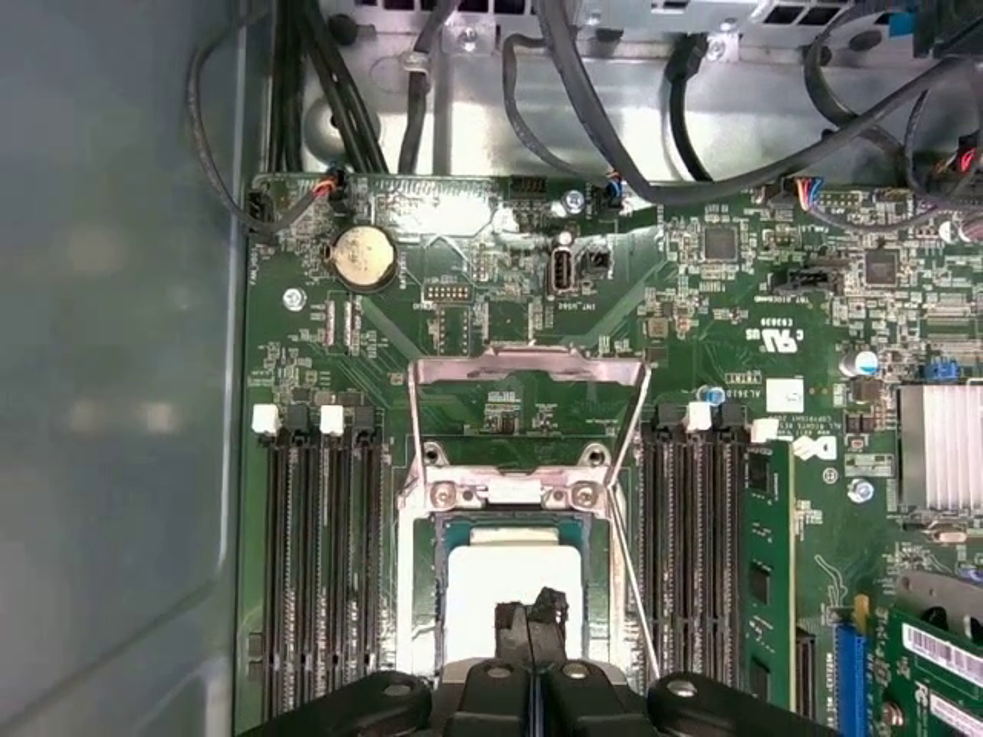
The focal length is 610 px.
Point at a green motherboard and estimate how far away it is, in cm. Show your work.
Location: (748, 395)
Opposite edges: (243, 452), (912, 455)
Size in the image = sqrt((912 - 243)^2 + (455 - 452)^2) = 669 px
Physical size ≈ 22.8 cm
Depth = focal length * physical size / size in the image = 610 * 22.8 / 669 = 20.8 cm
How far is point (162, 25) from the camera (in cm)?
15.3
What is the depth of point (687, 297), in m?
0.212
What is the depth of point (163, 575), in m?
0.157
